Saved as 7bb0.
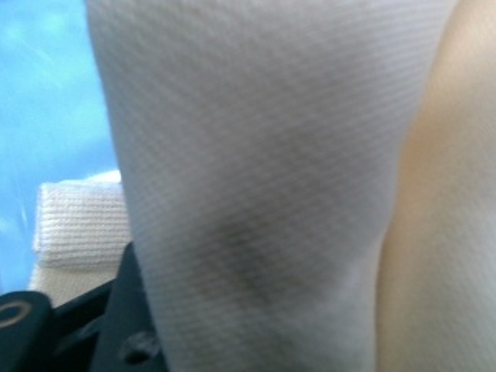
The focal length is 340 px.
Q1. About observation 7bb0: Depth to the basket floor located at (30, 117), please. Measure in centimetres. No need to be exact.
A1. 12 cm

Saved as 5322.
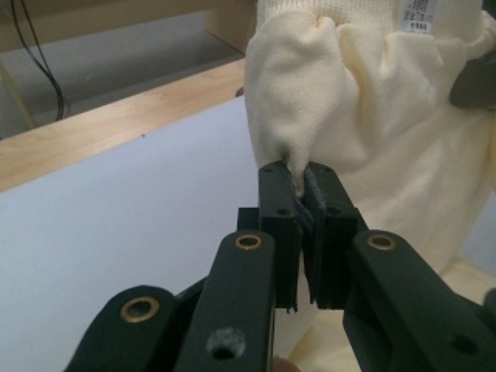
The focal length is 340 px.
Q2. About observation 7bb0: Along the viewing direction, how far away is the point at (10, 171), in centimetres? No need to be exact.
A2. 12 cm

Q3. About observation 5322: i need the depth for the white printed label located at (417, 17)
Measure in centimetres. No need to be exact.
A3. 13 cm

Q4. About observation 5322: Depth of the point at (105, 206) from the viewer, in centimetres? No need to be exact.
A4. 26 cm

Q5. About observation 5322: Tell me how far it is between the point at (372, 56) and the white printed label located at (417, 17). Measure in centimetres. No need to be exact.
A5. 3 cm

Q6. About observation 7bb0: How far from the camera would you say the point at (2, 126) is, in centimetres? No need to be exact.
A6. 12 cm

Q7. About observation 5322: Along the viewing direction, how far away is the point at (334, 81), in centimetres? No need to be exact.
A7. 10 cm

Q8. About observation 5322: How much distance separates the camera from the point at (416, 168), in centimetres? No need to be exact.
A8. 14 cm

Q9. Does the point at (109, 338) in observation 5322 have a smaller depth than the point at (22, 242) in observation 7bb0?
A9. yes

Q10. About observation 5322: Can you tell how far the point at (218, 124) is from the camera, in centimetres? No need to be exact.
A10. 33 cm

